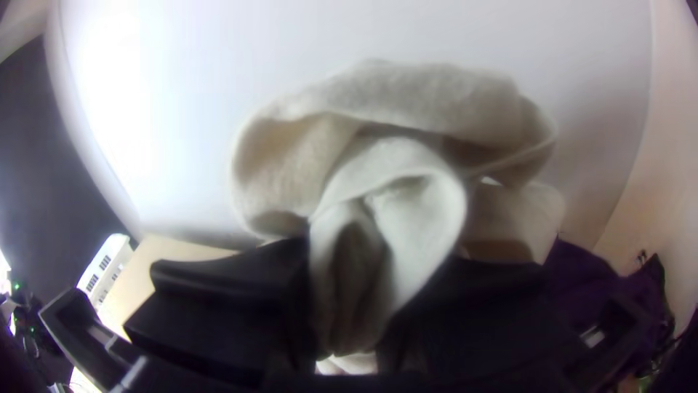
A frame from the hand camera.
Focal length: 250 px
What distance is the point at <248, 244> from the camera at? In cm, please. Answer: ~70.6 centimeters.
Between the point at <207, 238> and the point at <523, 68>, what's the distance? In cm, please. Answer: ~99.4 centimeters.
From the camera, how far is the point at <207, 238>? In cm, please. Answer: ~76.4 centimeters.
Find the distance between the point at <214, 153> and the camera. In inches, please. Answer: ~20.3 inches.
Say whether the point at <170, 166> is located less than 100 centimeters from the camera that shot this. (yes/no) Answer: Yes.
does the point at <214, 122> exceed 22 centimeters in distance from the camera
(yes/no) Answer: Yes.
